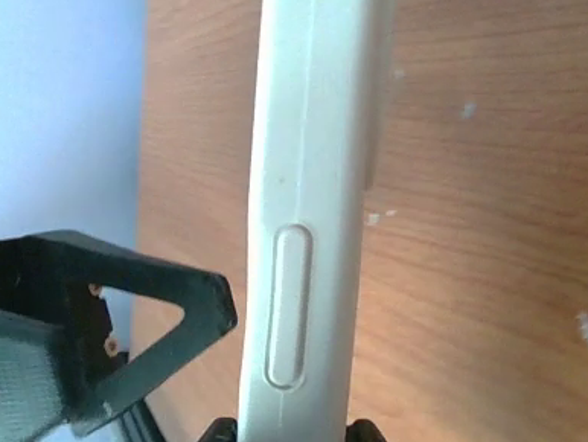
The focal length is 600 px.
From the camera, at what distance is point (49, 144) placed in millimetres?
571

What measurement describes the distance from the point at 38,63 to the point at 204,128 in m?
0.277

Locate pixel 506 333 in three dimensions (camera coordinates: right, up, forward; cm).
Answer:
(5.5, -2.9, 15.3)

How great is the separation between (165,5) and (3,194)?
0.252 metres

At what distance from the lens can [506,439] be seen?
15.2 centimetres

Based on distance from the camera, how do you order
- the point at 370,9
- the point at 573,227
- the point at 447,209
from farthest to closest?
the point at 447,209, the point at 573,227, the point at 370,9

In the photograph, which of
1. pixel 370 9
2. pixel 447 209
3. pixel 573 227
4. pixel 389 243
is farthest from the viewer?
pixel 389 243

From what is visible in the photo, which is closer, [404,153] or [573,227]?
[573,227]

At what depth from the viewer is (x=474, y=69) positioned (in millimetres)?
164

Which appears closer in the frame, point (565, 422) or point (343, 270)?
point (343, 270)

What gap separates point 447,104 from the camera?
0.174 metres

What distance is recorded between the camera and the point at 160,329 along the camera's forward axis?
46.0cm

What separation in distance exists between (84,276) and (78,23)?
45.7cm

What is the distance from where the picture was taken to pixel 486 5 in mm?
160

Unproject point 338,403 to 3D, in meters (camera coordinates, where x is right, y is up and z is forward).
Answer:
(0.005, -0.021, 0.068)

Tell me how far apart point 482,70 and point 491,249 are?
1.89 inches

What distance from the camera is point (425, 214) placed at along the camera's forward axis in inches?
7.15

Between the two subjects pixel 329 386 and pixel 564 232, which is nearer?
pixel 329 386

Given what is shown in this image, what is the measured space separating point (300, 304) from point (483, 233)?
0.353 feet

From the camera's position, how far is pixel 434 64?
17.9 centimetres

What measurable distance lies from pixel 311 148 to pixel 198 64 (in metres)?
0.335

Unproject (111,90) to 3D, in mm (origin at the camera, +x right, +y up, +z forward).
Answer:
(-179, 128, 587)

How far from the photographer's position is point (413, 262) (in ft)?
0.612
